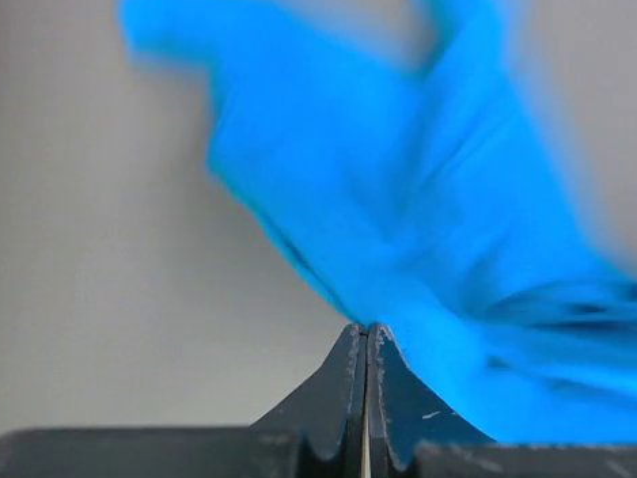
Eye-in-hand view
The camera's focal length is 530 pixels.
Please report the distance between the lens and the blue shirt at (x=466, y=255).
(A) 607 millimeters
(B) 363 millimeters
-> B
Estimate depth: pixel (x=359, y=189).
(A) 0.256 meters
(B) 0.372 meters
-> B
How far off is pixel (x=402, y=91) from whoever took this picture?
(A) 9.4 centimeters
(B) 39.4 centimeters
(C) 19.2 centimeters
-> B
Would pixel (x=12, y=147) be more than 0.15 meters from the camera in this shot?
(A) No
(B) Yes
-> B
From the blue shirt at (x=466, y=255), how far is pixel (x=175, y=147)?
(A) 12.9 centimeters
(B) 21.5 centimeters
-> B
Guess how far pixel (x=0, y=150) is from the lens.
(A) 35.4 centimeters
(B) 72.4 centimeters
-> A
